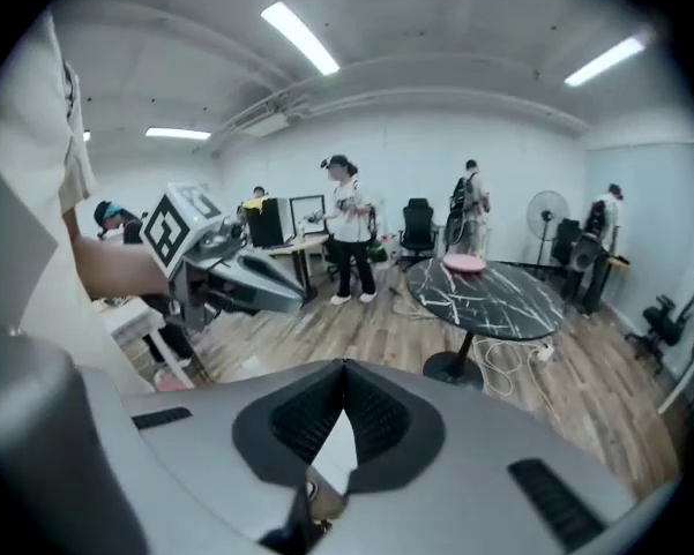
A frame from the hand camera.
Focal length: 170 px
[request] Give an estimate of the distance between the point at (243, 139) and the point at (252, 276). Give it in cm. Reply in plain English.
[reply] distance from the point at (243, 139) to the point at (252, 276) is roughly 523 centimetres
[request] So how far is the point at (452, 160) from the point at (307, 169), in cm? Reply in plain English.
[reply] The direct distance between the point at (452, 160) and the point at (307, 169) works out to 267 centimetres.
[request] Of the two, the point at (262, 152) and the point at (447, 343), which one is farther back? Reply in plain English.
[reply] Checking the point at (262, 152) against the point at (447, 343), the farther from the camera turns out to be the point at (262, 152).
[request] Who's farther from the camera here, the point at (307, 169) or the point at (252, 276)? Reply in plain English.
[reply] Of the point at (307, 169) and the point at (252, 276), the more remote from the camera is the point at (307, 169).
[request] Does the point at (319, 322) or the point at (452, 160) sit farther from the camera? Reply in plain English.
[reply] Out of the point at (319, 322) and the point at (452, 160), the one further from the camera is the point at (452, 160).
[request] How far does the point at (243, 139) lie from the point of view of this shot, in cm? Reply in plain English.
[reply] In this image, the depth of the point at (243, 139) is roughly 326 centimetres.
